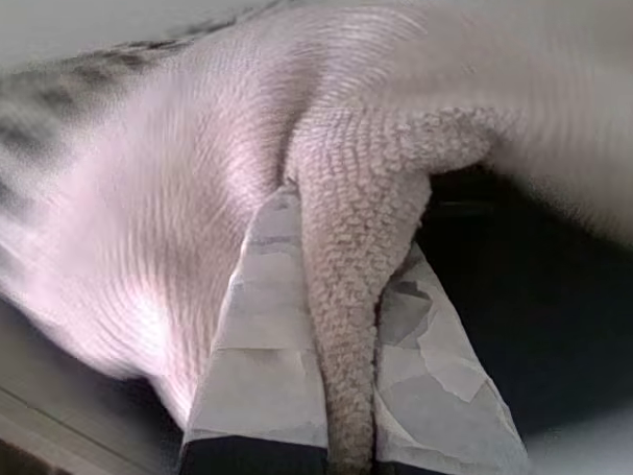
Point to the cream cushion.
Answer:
(177, 187)

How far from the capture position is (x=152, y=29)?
0.555 meters

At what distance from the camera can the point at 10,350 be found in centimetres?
52.7

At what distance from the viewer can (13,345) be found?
52.8cm

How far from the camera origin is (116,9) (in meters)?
0.537
